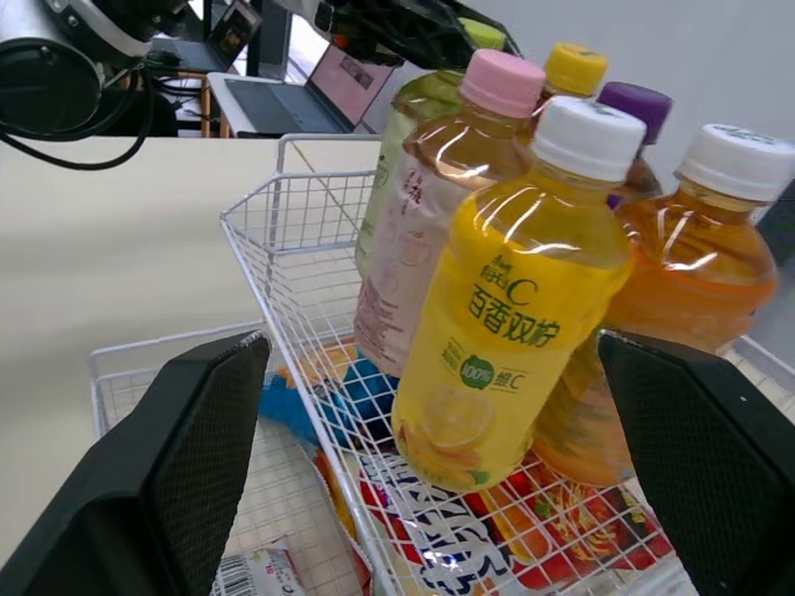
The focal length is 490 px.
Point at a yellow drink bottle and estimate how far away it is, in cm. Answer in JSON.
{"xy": [534, 263], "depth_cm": 15.3}
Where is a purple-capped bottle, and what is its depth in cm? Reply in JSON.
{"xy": [641, 102], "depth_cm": 21.1}
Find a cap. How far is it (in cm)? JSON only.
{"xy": [738, 162], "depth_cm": 16.3}
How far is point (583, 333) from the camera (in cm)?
17.3
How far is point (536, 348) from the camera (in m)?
0.171
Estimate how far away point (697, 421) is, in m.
0.071
